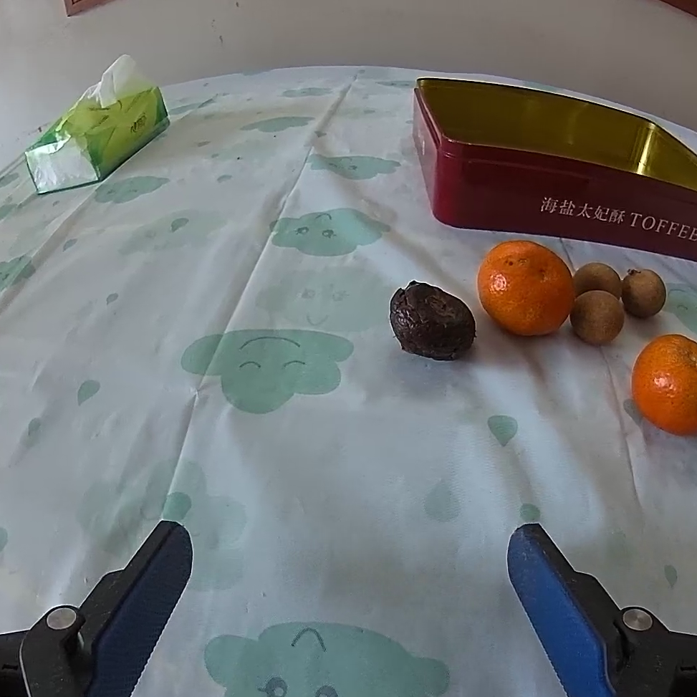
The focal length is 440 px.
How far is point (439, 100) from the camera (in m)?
0.304
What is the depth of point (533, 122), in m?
0.307
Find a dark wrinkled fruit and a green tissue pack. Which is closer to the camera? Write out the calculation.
Dark wrinkled fruit: at (432, 321), depth ≈ 15.5 cm
Green tissue pack: at (122, 112), depth ≈ 31.0 cm
Comparison: 15.5 < 31.0
Answer: dark wrinkled fruit
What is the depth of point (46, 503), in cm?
14.0
